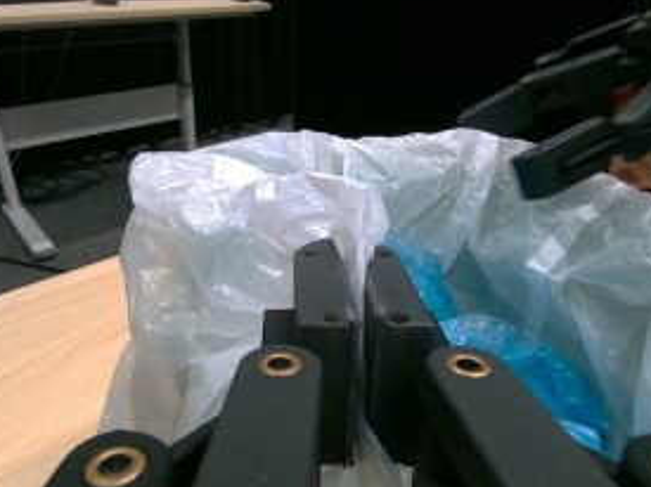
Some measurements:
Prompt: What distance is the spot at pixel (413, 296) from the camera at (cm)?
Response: 8.7

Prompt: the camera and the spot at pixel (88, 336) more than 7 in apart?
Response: yes

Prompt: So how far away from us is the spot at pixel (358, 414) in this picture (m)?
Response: 0.086

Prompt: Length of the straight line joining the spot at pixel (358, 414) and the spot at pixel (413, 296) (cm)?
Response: 2.2

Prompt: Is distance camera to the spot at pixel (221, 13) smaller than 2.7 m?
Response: yes

